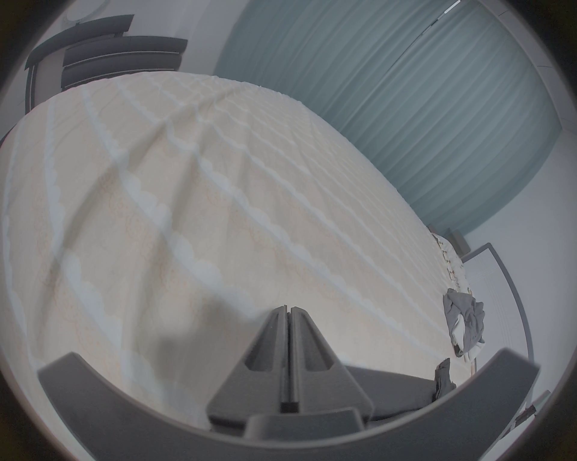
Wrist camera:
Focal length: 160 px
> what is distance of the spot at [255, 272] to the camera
12.4 cm
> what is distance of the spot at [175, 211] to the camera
10.8 cm
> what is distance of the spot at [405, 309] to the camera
21.7 cm
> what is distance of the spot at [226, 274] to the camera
11.1 cm
